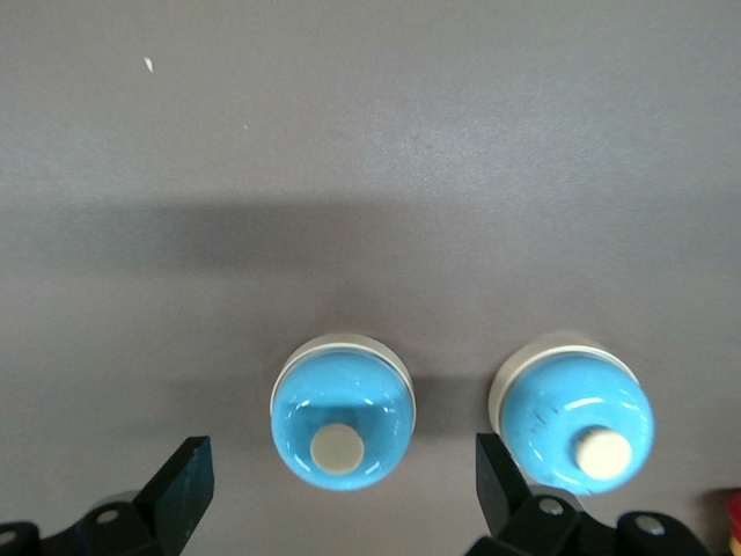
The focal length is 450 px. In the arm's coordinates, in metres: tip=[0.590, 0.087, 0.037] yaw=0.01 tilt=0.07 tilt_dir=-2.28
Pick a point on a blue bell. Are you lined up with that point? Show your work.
Blue bell: at (342, 415)
Spot straight below the gripper: (344, 440)
Gap right in the picture ≈ -0.002 m
Gap up in the picture ≈ 0.008 m
Picture right, in the arm's axes = (cos(yaw), sin(yaw)) = (cos(0.01), sin(0.01)) = (1.000, 0.010)
Picture up, in the arm's axes = (-sin(yaw), cos(yaw)) = (-0.010, 1.000)
Move = gap right × picture right + gap up × picture up = -0.002 × (1.000, 0.010) + 0.008 × (-0.010, 1.000) = (-0.002, 0.008) m
Target = tip + move = (0.590, 0.087) + (-0.002, 0.008) = (0.588, 0.095) m
Distance to move = √((-0.002)² + 0.008²) = 0.008 m
Lined up (within 0.02 m)? 0.008 < 0.02, so yes
